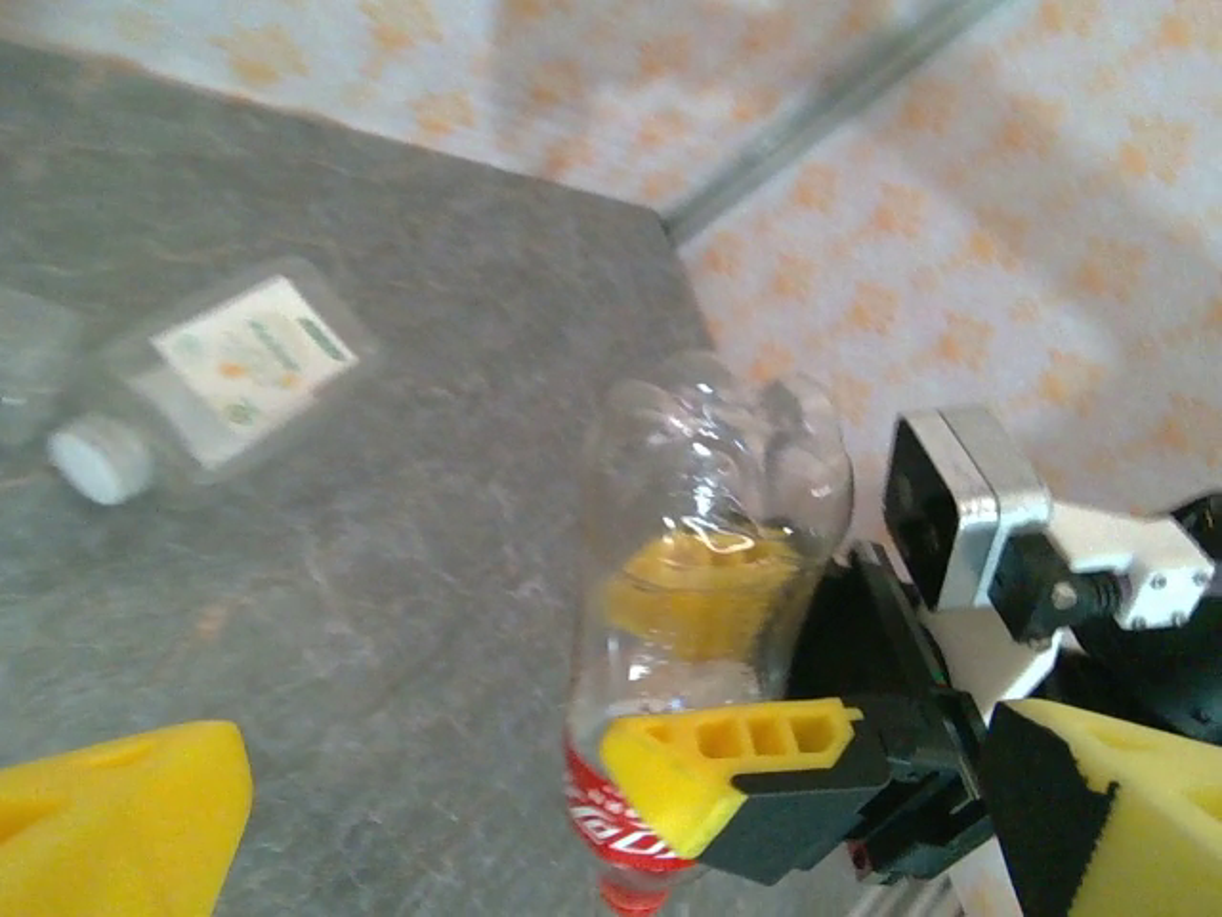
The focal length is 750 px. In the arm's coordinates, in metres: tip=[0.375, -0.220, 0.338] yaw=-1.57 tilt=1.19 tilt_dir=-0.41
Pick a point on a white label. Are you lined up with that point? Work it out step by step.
White label: pixel (256, 358)
Spot straight below the gripper: (41, 875)
Error right in the picture ~ 0.004 m
Error up in the picture ~ 0.230 m
Picture right, in the arm's axes = (cos(yaw), sin(yaw)) = (cos(-1.57), sin(-1.57)) = (0.001, -1.000)
Picture up, in the arm's axes = (-sin(yaw), cos(yaw)) = (1.000, 0.001)
Move = error right * picture right + error up * picture up = 0.004 * (0.001, -1.000) + 0.230 * (1.000, 0.001) = (0.230, -0.004) m
Target = tip + move = (0.375, -0.220) + (0.230, -0.004) = (0.605, -0.224) m
Distance to move = sqrt(0.230**2 + (-0.004)**2) = 0.230 m
Lined up (within 0.02 m)? 0.230 >= 0.02, so no
